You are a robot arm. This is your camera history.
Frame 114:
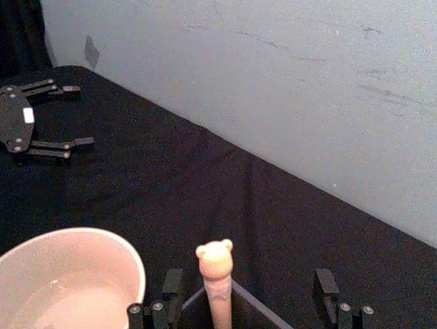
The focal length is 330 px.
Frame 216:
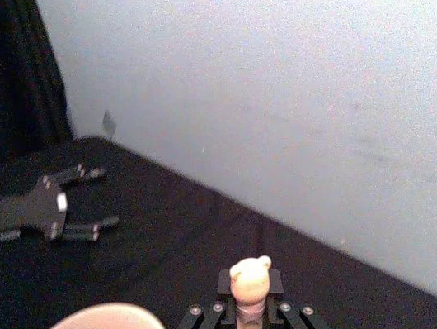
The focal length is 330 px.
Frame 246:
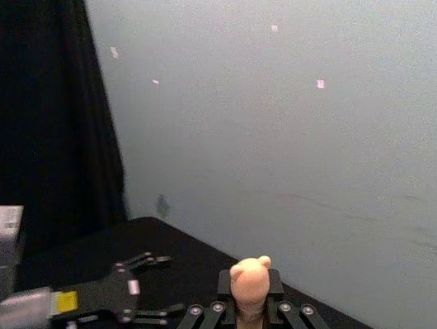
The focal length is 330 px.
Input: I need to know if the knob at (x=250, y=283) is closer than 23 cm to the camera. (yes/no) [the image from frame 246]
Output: yes
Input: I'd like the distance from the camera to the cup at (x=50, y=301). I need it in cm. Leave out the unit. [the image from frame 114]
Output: 30
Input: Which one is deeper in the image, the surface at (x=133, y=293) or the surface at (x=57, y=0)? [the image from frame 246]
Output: surface at (x=57, y=0)
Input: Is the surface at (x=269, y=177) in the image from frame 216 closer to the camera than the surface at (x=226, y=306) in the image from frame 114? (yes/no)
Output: no
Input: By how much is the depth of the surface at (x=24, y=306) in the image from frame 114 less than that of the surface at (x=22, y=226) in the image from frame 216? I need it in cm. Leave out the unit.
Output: 7
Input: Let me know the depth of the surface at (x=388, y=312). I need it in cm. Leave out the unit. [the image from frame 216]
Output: 38
